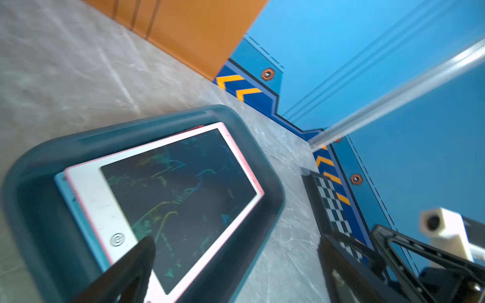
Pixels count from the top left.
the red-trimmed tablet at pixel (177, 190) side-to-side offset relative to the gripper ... left 9.4 centimeters
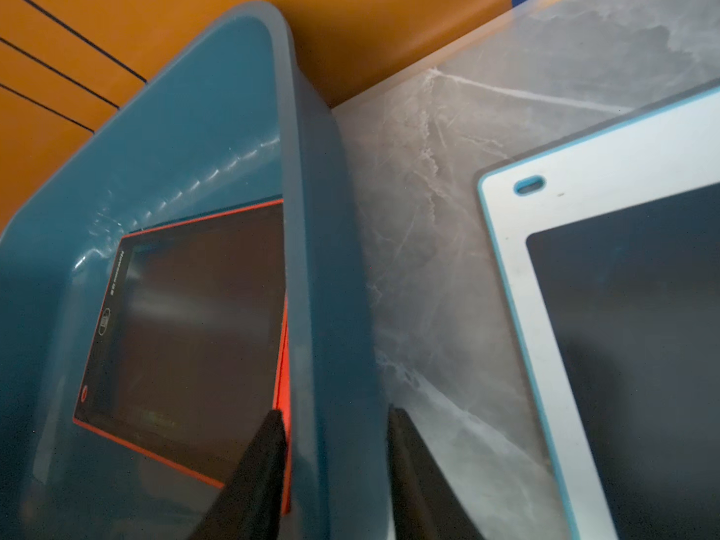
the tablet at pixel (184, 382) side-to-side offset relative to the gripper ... left 9.8 centimeters
